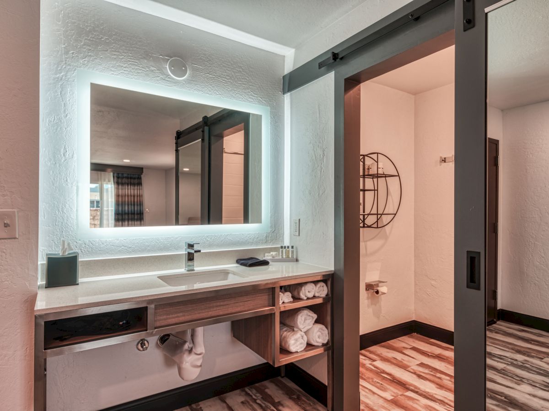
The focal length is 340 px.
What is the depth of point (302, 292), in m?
2.06
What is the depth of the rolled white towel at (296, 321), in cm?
208.0
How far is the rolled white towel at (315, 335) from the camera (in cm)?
207.4
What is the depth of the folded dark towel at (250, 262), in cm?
228.7
